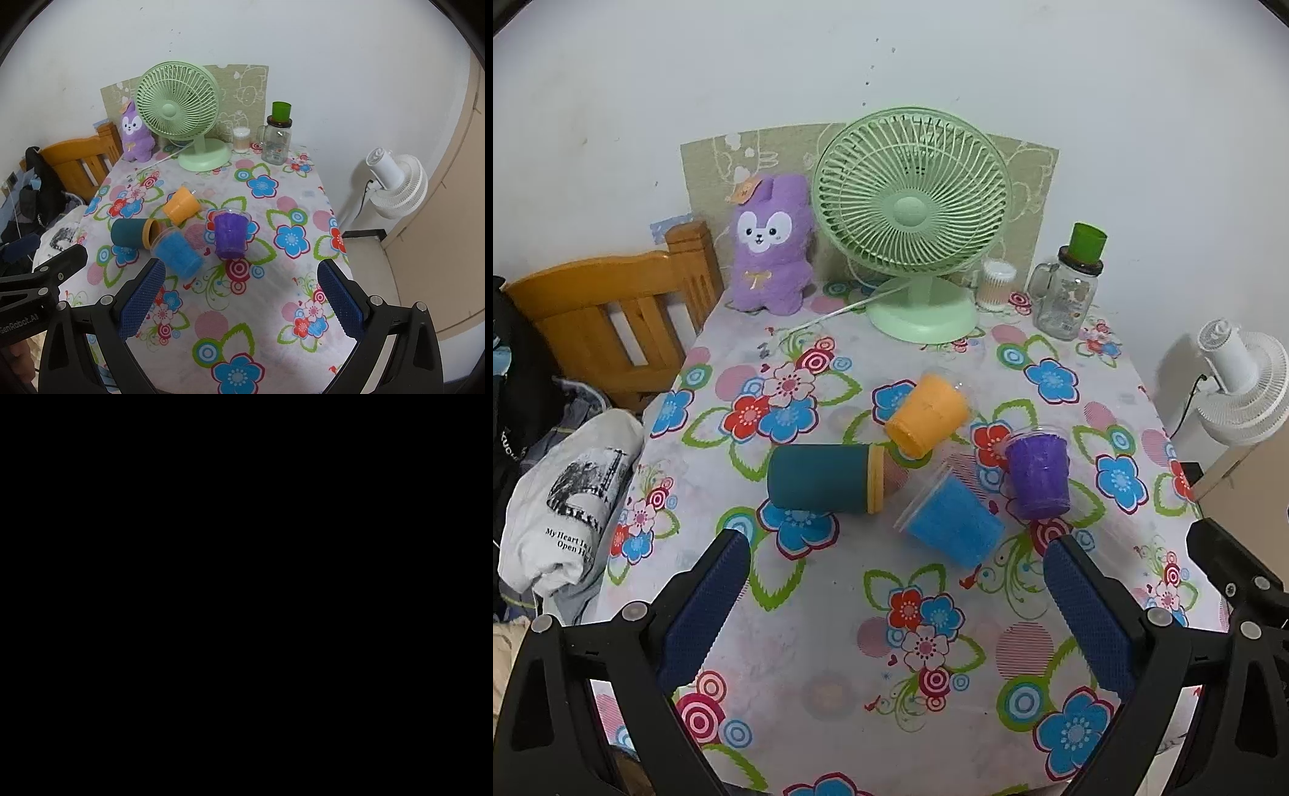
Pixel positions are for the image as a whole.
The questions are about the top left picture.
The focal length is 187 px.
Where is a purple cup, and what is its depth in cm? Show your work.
Position in the image: (230, 236)
Opposite edges: (214, 235), (246, 235)
Size in pixels = 246 - 214 = 32 px
Physical size ~ 6.0 cm
Distance = focal length * physical size / size in pixels = 187 * 6.0 / 32 = 35.1 cm
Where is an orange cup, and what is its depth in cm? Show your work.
Position in the image: (180, 205)
Opposite edges: (167, 217), (194, 195)
Size in pixels = sqrt((194 - 167)**2 + (217 - 195)**2) = 35 px
Physical size ~ 7.2 cm
Distance = focal length * physical size / size in pixels = 187 * 7.2 / 35 = 38.5 cm
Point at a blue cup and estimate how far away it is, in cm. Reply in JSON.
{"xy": [178, 256], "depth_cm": 30.2}
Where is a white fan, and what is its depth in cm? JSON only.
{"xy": [394, 181], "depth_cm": 52.3}
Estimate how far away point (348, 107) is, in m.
0.526
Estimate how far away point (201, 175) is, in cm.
52.6
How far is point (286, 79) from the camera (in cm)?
47.8
